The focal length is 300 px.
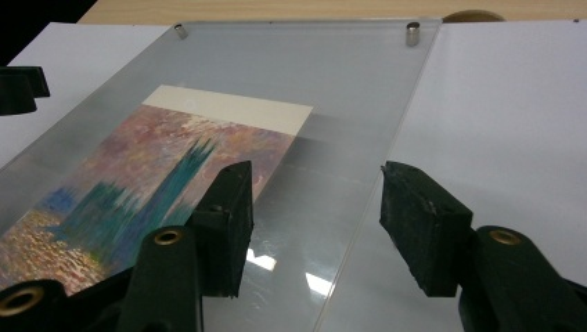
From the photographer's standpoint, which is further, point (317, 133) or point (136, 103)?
point (136, 103)

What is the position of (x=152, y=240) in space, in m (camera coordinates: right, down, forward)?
(-0.031, 0.016, 0.066)

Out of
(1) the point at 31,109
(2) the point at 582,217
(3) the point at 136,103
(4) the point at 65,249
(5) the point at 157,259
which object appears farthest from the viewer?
(3) the point at 136,103

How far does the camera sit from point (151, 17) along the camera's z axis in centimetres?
38.5

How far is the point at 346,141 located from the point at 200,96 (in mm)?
102

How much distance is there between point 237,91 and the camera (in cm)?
23.1

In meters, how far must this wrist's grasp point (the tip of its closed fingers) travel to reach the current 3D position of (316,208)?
0.055

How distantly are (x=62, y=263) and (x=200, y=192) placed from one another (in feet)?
0.234

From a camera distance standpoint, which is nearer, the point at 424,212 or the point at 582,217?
the point at 424,212

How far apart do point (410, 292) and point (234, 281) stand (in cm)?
9.0

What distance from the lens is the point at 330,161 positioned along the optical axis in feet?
0.577

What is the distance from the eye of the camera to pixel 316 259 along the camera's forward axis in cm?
15.2

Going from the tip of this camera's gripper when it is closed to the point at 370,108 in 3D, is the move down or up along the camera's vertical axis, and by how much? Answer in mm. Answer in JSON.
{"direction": "up", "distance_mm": 41}

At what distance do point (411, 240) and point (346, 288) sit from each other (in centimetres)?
7.1

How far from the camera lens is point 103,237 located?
0.145 m

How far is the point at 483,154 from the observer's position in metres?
0.148

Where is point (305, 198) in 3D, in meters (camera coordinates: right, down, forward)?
(0.007, 0.019, 0.170)

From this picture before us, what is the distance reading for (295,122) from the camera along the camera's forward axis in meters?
0.161

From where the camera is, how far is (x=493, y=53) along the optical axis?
0.566 ft

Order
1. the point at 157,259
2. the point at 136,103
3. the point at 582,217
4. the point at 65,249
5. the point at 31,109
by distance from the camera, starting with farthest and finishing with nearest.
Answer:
the point at 136,103
the point at 31,109
the point at 65,249
the point at 582,217
the point at 157,259

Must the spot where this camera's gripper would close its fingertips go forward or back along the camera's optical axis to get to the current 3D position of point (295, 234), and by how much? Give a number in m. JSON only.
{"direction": "forward", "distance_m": 0.049}

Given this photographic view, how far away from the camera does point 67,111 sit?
303mm

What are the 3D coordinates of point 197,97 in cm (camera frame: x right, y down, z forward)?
(-6.4, -4.6, 20.1)

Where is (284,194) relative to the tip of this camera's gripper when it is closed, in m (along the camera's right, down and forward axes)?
(-0.014, 0.010, 0.063)

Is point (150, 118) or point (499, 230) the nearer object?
point (499, 230)

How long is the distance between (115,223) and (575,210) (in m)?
0.208

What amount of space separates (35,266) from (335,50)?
0.712 feet
